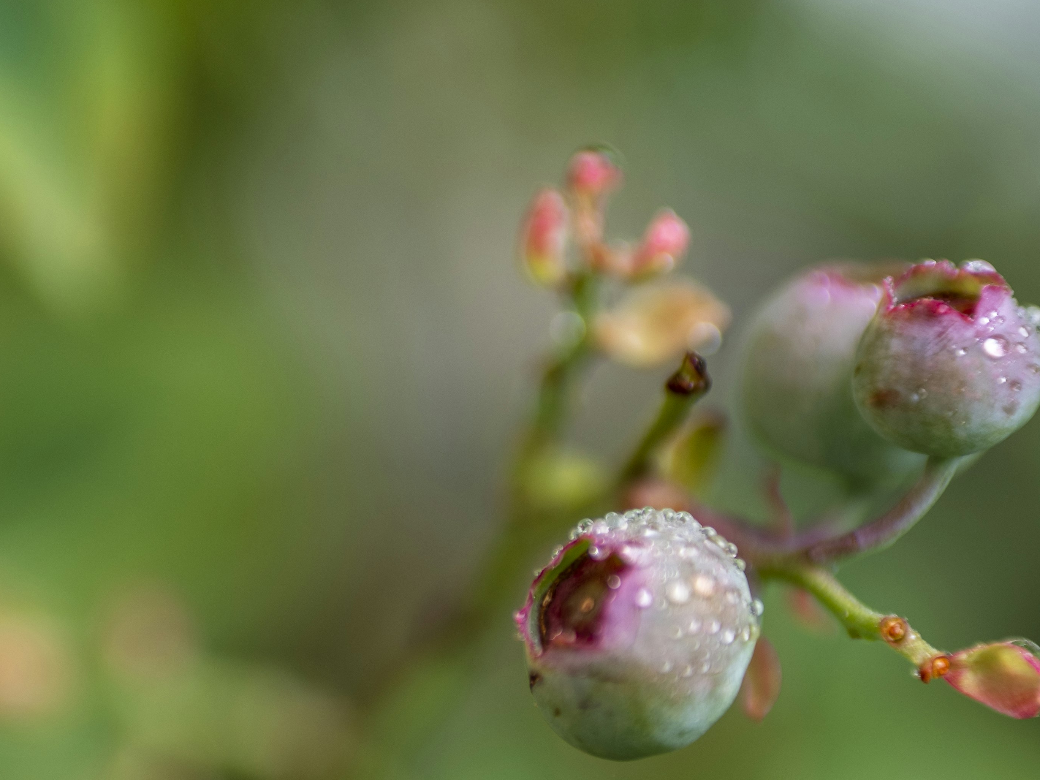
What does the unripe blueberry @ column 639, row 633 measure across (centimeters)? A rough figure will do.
Maybe 1 cm.
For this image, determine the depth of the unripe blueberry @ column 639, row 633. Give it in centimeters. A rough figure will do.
It's about 6 cm away.
